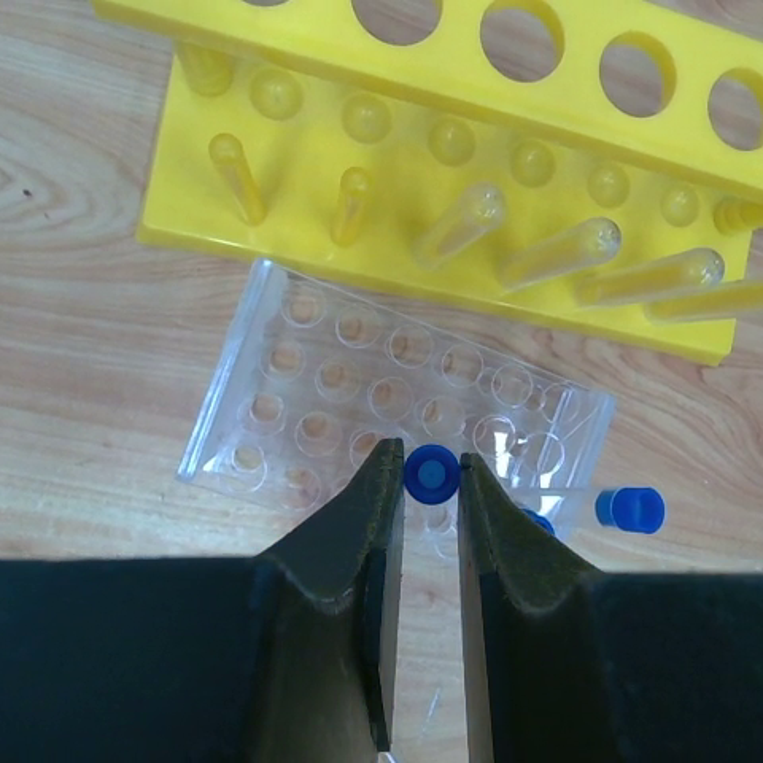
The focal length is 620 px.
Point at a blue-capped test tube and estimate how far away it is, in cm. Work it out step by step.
Position in the image: (429, 477)
Edge pixels: (432, 445), (432, 504)
Span in the image = 504 - 445 = 59 px
True span ~ 1.3 cm
Depth = focal length * true span / span in the image = 620 * 1.3 / 59 = 13.7 cm
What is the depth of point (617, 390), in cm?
26.0
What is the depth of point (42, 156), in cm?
21.3
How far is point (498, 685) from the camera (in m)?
0.056
